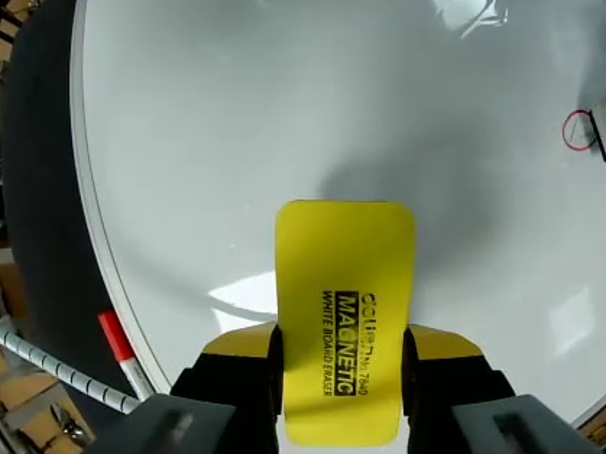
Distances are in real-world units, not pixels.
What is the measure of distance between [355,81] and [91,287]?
0.234m

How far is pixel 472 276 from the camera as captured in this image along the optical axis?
0.515ft

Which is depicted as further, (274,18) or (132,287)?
(132,287)

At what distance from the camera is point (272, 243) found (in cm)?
16.9

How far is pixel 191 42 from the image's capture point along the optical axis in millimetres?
169

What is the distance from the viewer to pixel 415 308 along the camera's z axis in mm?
162

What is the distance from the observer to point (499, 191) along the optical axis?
0.152m

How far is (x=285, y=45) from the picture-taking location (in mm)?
162

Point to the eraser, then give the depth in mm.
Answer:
[344, 305], 93 mm

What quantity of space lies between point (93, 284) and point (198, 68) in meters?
0.172

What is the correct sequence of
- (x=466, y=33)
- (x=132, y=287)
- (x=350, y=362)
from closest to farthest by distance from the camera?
(x=350, y=362) → (x=466, y=33) → (x=132, y=287)

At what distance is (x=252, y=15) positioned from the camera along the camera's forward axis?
6.41 inches

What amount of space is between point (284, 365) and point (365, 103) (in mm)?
138

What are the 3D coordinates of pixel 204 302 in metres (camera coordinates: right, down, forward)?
(-0.061, 0.047, 0.176)

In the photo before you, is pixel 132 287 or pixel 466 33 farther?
pixel 132 287

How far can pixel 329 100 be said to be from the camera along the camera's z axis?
0.161 metres

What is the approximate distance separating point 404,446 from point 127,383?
21.1 centimetres

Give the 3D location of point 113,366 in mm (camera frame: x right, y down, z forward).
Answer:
(-154, 114, 191)
